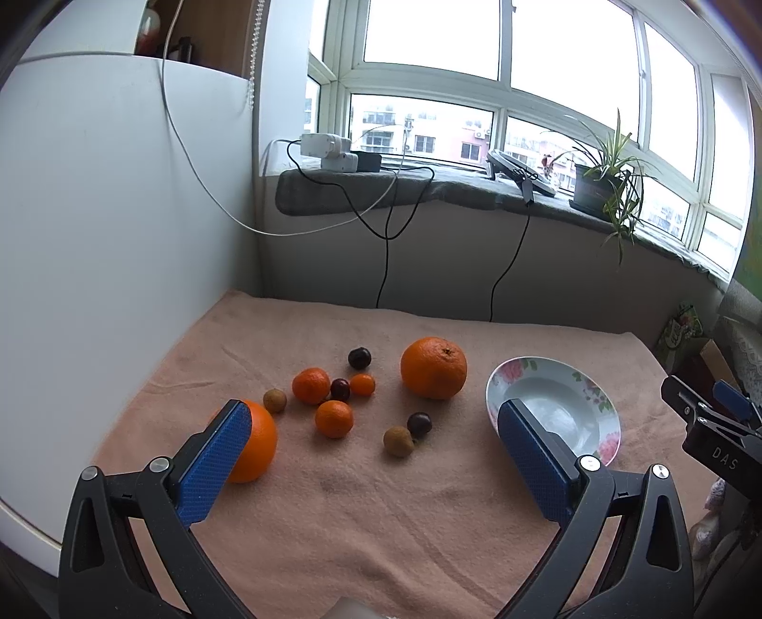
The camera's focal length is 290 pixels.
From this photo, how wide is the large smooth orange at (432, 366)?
0.073 metres
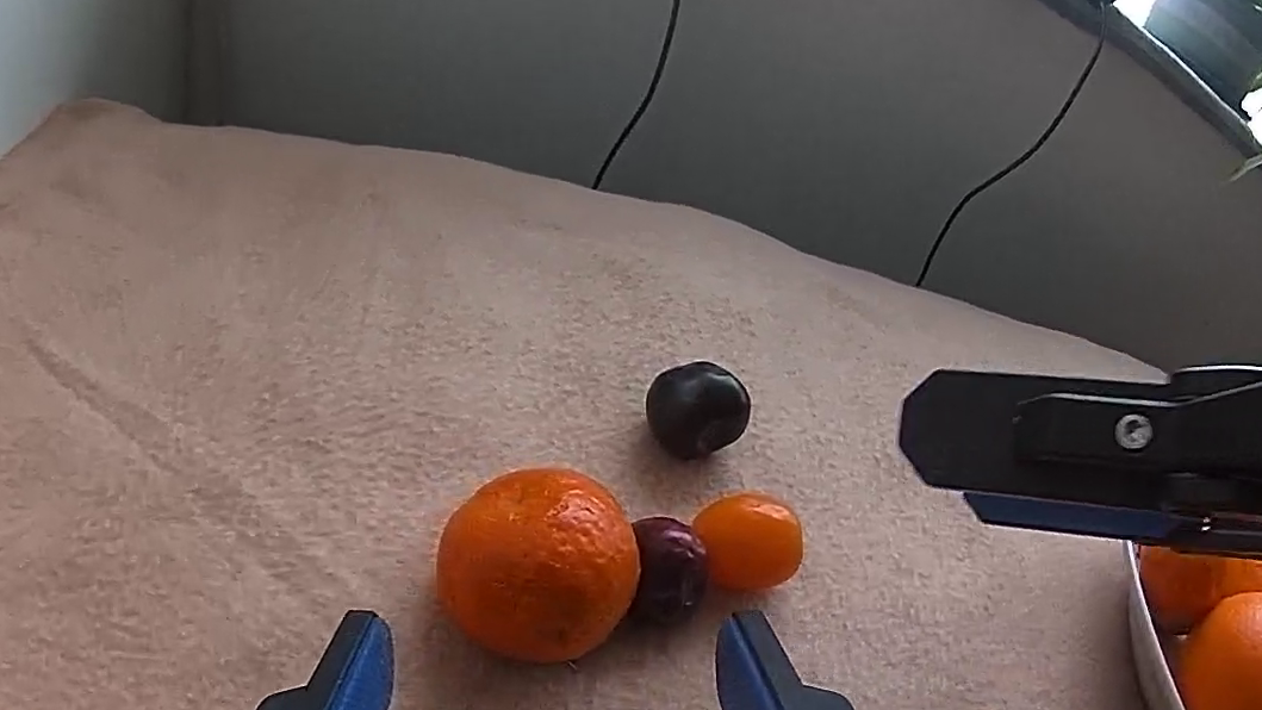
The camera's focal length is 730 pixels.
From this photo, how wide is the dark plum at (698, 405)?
0.029 metres
